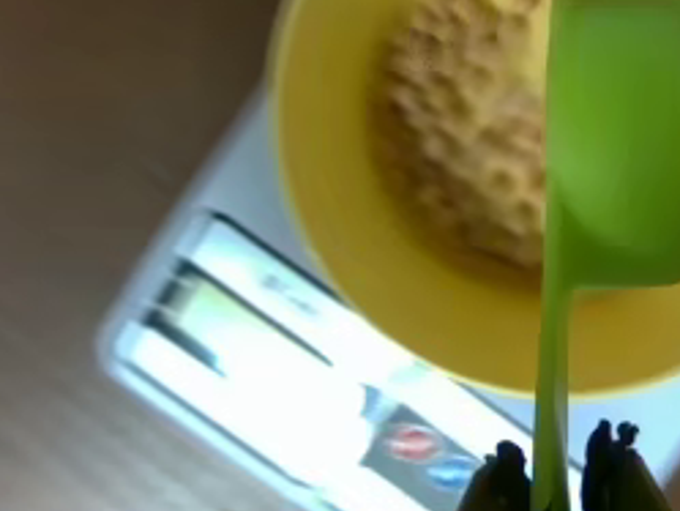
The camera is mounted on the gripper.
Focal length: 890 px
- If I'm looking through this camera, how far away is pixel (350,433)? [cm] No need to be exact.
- Around 26 centimetres.
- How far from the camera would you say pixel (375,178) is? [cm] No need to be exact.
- Around 21 centimetres.
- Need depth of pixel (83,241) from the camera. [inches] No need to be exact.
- Around 11 inches.
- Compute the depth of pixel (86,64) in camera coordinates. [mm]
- Around 280 millimetres.
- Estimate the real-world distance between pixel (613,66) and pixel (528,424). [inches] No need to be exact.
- Around 6 inches.
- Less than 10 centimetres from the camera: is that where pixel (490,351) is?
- Nope.
